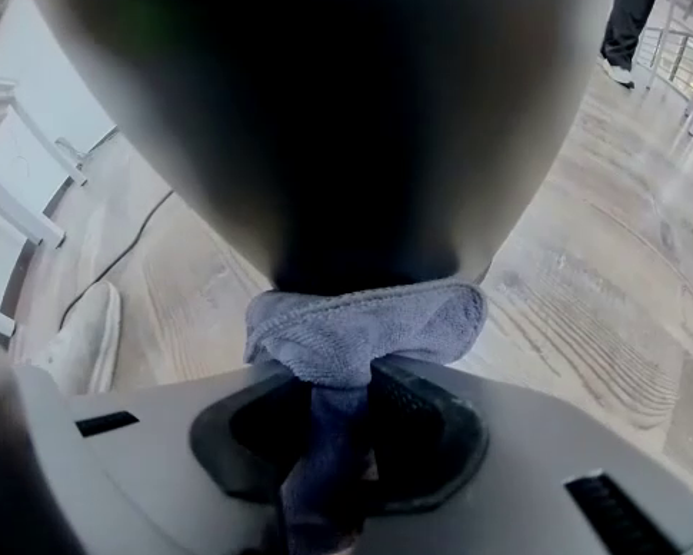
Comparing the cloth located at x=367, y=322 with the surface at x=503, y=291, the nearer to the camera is the cloth located at x=367, y=322.
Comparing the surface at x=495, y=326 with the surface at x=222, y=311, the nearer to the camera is the surface at x=495, y=326.
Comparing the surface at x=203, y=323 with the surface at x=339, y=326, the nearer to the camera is the surface at x=339, y=326.
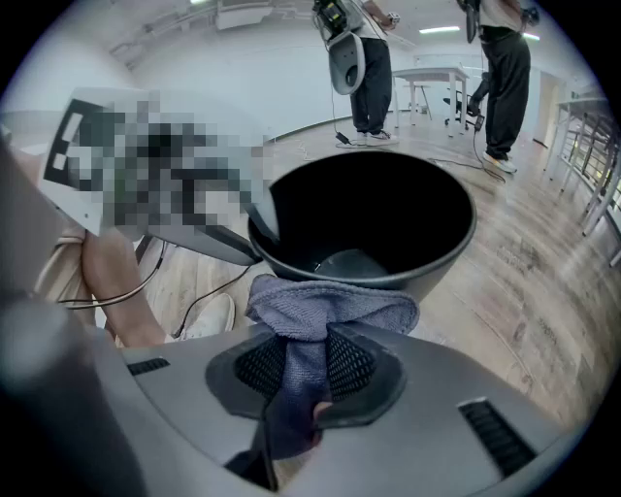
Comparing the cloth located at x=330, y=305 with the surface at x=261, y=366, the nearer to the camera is the surface at x=261, y=366.
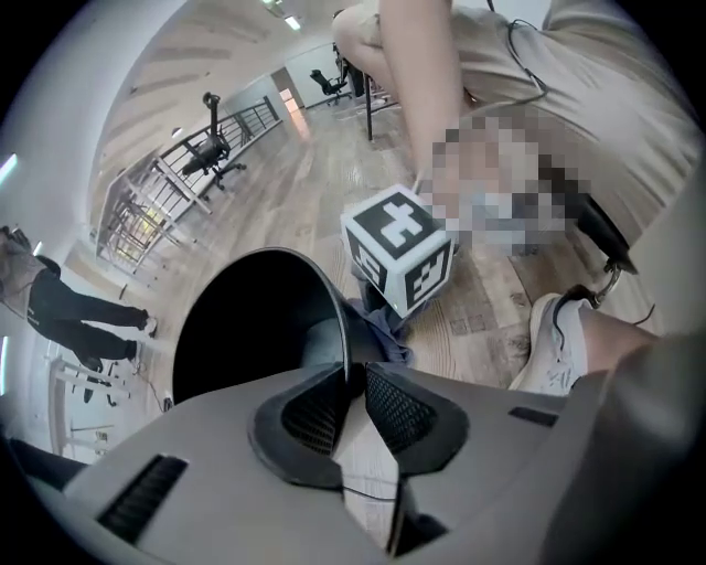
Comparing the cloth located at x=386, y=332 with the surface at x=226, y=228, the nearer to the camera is the cloth located at x=386, y=332.
